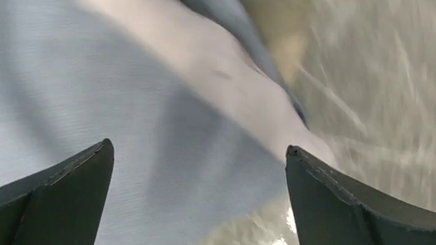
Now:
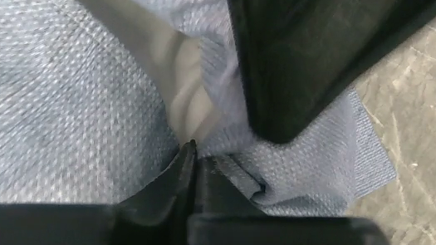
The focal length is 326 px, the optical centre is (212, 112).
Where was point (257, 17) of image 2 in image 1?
moved
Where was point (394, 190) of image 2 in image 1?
[410, 94]
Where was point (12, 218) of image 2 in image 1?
on the gripper
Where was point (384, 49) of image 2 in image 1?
moved
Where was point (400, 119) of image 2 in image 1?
[399, 29]
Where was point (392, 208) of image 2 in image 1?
[412, 111]
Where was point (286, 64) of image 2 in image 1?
moved
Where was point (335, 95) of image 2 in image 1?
moved
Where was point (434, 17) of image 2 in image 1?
moved
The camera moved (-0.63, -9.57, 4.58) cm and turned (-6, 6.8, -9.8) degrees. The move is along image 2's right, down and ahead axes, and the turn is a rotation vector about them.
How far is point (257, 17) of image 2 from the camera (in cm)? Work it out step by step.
Same point in image 1: it moved, so can't triangulate
Depth by eye: about 7.7 cm
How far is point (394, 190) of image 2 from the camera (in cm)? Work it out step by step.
Same point in image 1: (410, 94)
Lens distortion: small
Without the rotation = (410, 94) rotated by (6, -6.8, 9.8) degrees = (364, 91)
Shift in y = 91 - 190 = -99 px
Pixels from centre = 91 - 112 = -21 px
Depth = (focal length * move down - pixels from centre * move ahead) / shift = (326 * (-9.57) - (-21) * 4.58) / (-99) = (-3119.82 - (-96.18)) / (-99) = -3023.64 / (-99) = 30.5 cm
